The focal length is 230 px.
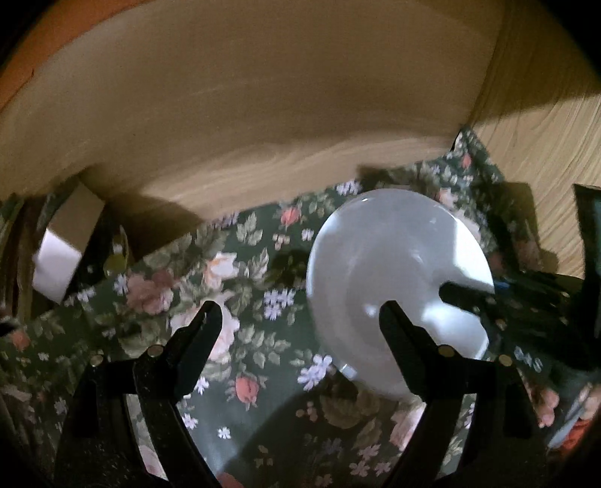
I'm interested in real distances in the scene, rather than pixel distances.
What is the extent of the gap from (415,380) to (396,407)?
0.322ft

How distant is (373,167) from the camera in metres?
0.249

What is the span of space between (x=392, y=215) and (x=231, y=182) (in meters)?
0.139

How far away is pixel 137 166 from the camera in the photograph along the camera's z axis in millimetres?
141

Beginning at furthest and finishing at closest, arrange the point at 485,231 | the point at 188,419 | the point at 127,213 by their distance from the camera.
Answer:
the point at 485,231 → the point at 127,213 → the point at 188,419

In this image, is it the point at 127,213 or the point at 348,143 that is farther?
the point at 348,143

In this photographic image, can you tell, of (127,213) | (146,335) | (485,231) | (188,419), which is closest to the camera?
(188,419)

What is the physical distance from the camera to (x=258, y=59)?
0.117 m

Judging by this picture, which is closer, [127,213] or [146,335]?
[146,335]

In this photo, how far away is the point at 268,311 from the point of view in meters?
0.166

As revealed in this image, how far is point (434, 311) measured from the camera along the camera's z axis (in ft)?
0.503

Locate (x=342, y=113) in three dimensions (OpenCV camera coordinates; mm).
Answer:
(36, -113, 179)

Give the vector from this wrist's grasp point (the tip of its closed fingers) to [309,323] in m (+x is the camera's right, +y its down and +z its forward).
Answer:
(0.007, 0.025, 0.031)

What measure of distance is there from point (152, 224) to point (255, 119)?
138mm

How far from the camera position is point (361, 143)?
21.4 cm

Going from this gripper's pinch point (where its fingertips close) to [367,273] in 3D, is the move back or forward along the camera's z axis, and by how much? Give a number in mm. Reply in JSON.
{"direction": "forward", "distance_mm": 31}

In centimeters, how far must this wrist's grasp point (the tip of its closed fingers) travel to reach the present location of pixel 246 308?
5.7

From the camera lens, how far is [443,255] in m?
0.158

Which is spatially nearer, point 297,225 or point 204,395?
point 204,395

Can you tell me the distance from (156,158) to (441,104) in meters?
0.294

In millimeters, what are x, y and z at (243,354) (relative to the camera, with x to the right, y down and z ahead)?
(-41, 80, 146)

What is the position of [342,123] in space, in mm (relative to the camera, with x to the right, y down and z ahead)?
(38, -108, 188)

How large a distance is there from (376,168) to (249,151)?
15.1 cm

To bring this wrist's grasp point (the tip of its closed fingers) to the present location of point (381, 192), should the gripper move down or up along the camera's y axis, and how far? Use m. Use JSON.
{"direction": "up", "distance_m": 0.069}

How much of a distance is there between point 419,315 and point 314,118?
0.181 metres

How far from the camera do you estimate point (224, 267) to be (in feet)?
0.631

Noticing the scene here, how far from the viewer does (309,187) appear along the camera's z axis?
235 mm
